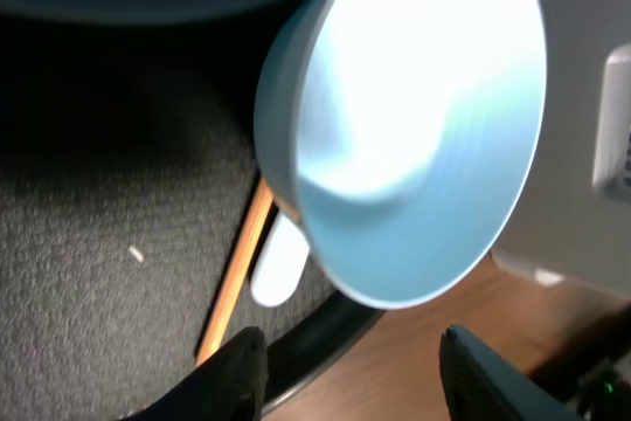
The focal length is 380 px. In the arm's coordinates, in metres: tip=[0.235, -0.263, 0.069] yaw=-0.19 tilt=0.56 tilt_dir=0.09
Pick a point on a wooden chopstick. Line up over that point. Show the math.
Wooden chopstick: pixel (259, 208)
Where the gripper would land: (262, 250)
Error right in the image ≈ 0.001 m
Error up in the image ≈ 0.016 m
Image right, in the arm's axes = (cos(yaw), sin(yaw)) = (cos(-0.19), sin(-0.19)) = (0.982, -0.189)
Image up, in the arm's axes = (-sin(yaw), cos(yaw)) = (0.189, 0.982)
Move = error right · image right + error up · image up = 0.001 · (0.982, -0.189) + 0.016 · (0.189, 0.982) = (0.004, 0.016) m
New position = tip + move = (0.235, -0.263) + (0.004, 0.016) = (0.239, -0.247) m
Length of the move = √(0.004² + 0.016²) = 0.016 m
Lined up to begin with (within 0.02 m)? 0.016 < 0.02, so yes
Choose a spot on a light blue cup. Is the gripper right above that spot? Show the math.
Light blue cup: pixel (400, 98)
Where the gripper would land: (262, 250)
Error right in the image ≈ 0.064 m
Error up in the image ≈ 0.057 m
Image right, in the arm's axes = (cos(yaw), sin(yaw)) = (cos(-0.19), sin(-0.19)) = (0.982, -0.189)
Image up, in the arm's axes = (-sin(yaw), cos(yaw)) = (0.189, 0.982)
Move = error right · image right + error up · image up = 0.064 · (0.982, -0.189) + 0.057 · (0.189, 0.982) = (0.074, 0.044) m
New position = tip + move = (0.235, -0.263) + (0.074, 0.044) = (0.309, -0.219) m
Length of the move = √(0.074² + 0.044²) = 0.086 m
Lined up (within 0.02 m)? 0.086 ≥ 0.02, so no
